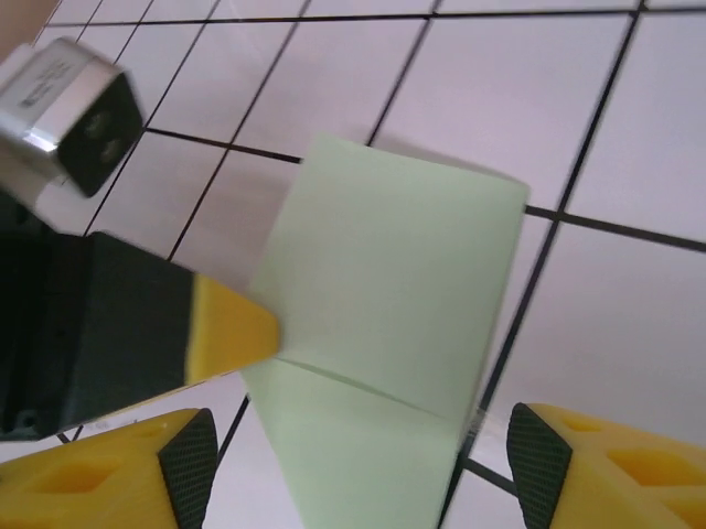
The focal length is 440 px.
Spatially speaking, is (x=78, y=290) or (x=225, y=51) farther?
(x=225, y=51)

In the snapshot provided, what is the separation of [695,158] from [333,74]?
0.604ft

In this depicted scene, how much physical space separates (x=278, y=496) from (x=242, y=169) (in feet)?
0.59

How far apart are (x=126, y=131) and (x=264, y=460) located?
0.494 feet

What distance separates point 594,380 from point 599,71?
0.426ft

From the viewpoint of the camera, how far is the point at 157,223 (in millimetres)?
283

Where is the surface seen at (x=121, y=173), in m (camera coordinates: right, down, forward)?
(-0.172, -0.071, 0.322)

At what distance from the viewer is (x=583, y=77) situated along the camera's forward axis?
0.19 meters

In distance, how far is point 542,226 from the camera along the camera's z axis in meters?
0.17

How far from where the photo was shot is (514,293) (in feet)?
0.55

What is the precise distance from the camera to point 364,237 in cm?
20.8

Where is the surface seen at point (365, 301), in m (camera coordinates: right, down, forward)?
(0.006, 0.014, 0.196)

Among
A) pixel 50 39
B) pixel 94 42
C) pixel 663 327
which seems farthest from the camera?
pixel 50 39

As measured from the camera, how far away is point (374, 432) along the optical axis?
0.572 ft

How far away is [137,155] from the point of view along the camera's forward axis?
1.055 feet

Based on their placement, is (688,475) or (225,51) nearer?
(688,475)

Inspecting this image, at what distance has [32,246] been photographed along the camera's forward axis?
130 millimetres

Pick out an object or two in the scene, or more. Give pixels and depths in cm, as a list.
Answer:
- creased paper (392, 276): 19.5 cm
